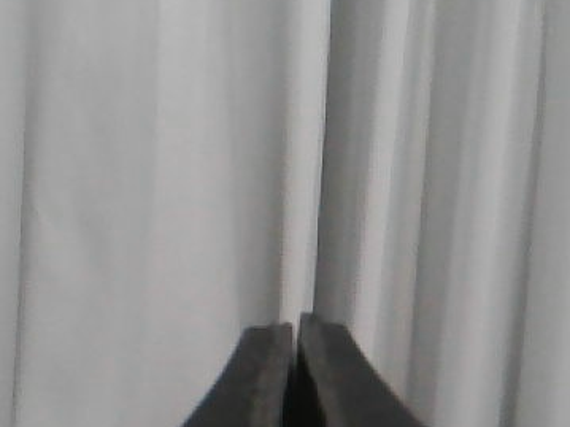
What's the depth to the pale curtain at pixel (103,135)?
Roughly 26 in

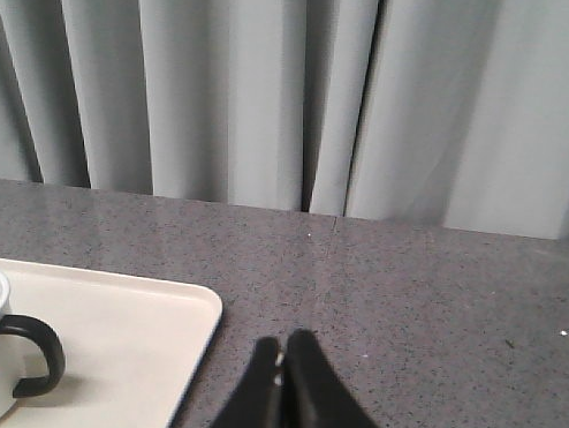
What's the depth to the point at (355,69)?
Roughly 23 in

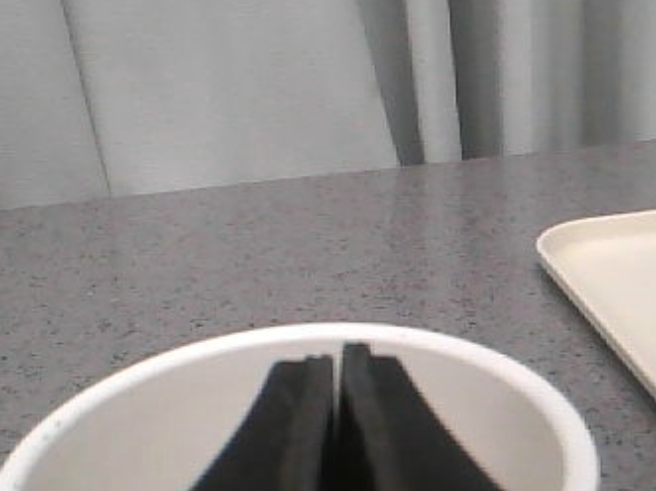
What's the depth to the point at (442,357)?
Roughly 7 in

